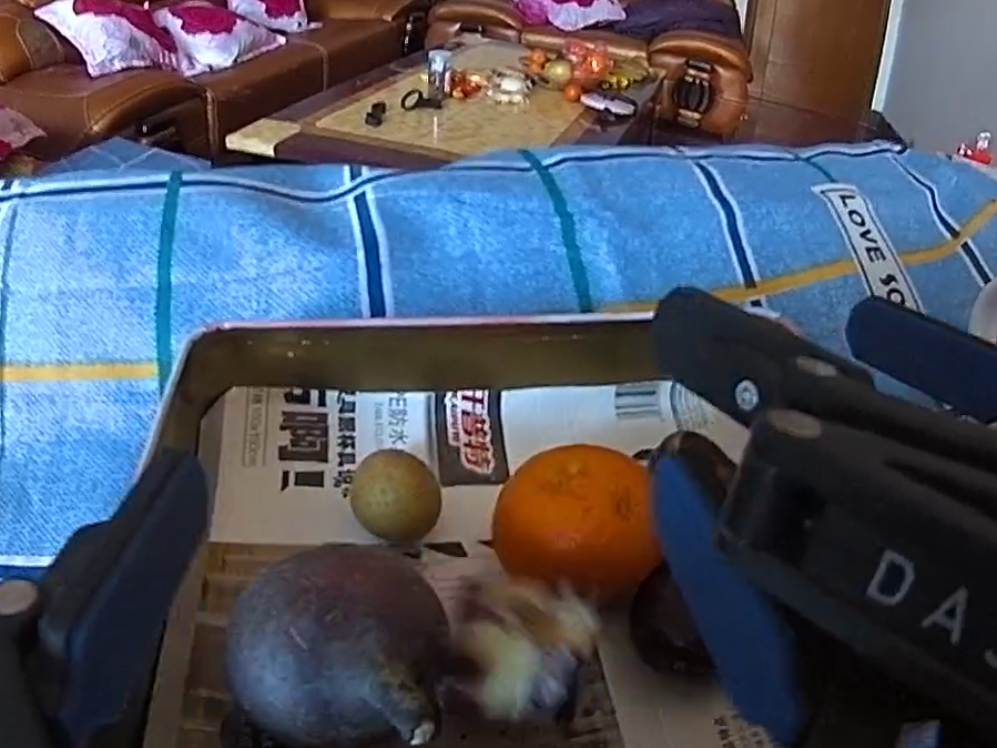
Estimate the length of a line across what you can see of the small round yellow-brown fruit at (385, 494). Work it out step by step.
True span ≈ 2.6 cm
Opposite edges: (351, 487), (442, 506)
Span in the image = √((442 - 351)² + (506 - 487)²) = 93 px
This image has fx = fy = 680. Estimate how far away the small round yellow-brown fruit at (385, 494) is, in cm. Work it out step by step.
Depth = focal length · true span / span in the image = 680 · 2.6 / 93 = 19.0 cm
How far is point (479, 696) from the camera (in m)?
0.125
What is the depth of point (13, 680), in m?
0.056
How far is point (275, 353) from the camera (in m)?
0.213
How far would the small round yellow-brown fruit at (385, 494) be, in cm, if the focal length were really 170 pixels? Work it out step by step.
Depth = focal length · true span / span in the image = 170 · 2.6 / 93 = 4.8 cm
